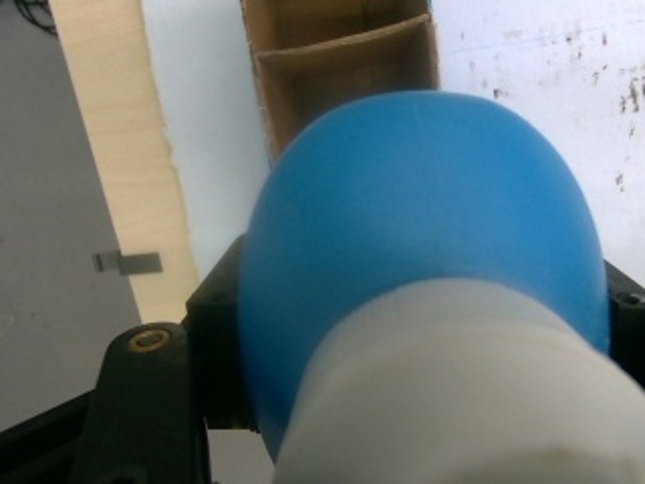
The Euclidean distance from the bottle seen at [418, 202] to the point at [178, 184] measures 0.41 m.
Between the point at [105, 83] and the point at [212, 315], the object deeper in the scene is the point at [105, 83].
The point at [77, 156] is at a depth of 1.12 m.
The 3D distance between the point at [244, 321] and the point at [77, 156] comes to 1.21 m.
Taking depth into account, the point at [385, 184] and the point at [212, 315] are 0.04 m apart.
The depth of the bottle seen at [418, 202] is 0.07 m.
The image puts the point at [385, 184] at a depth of 0.08 m.
